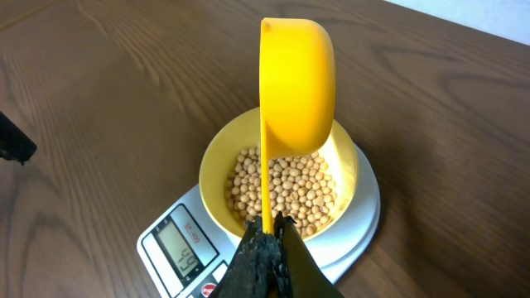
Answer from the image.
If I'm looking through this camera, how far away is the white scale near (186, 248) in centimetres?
I'd say 24.4 centimeters.

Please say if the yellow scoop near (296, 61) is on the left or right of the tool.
Right, judging by the image.

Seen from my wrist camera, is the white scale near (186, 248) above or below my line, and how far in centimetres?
Estimate: 11.4 centimeters down.

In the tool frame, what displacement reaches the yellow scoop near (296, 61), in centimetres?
Move the gripper 1.2 centimeters right, 5.9 centimeters up and 3.0 centimeters forward.

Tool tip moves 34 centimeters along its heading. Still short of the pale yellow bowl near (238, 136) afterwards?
No.

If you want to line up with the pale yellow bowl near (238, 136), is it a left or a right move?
Left.

